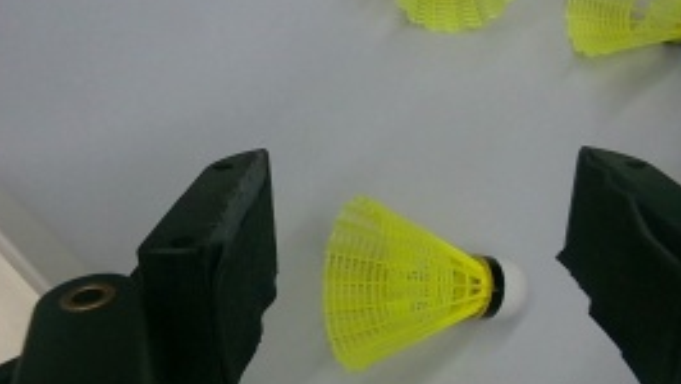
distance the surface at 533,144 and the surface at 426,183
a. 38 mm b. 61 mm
b. 61 mm

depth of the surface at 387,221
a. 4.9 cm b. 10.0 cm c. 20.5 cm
c. 20.5 cm

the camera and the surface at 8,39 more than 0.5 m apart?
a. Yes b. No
b. No

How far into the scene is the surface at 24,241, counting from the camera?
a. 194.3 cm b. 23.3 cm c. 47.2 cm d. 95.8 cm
b. 23.3 cm

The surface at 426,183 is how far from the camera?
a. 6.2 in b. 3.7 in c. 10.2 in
c. 10.2 in

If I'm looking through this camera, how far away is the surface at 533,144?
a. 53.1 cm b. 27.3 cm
b. 27.3 cm

